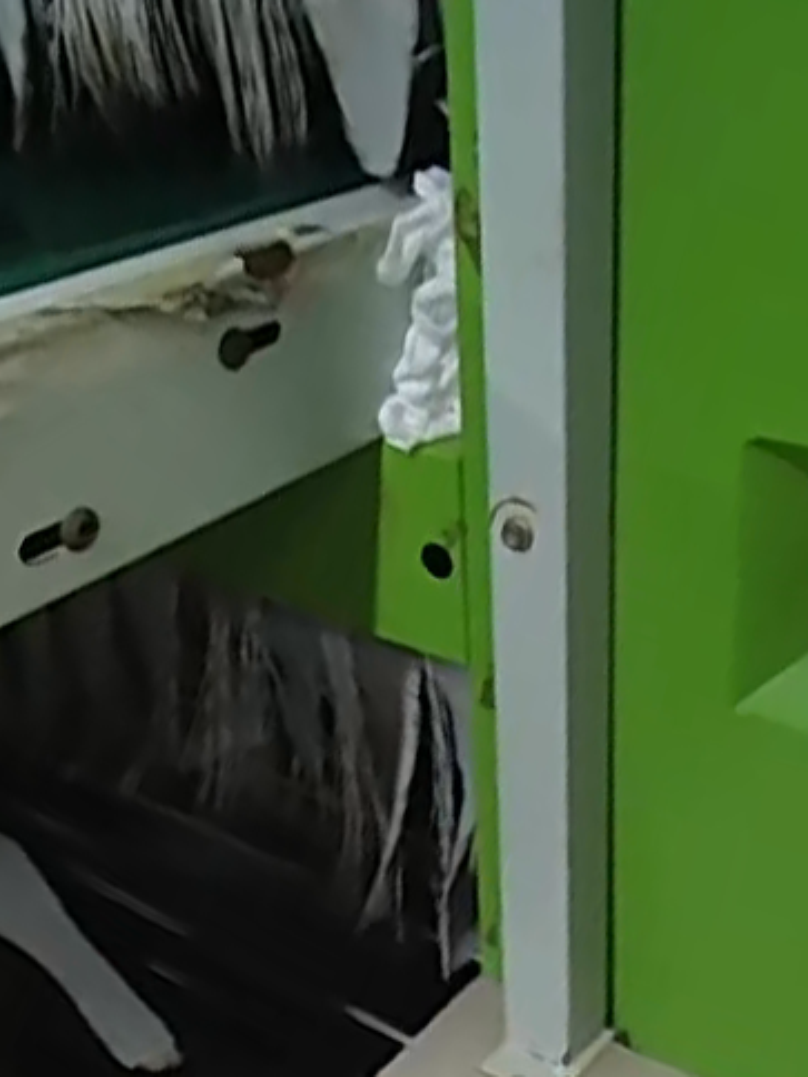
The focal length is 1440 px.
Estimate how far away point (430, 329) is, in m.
0.515
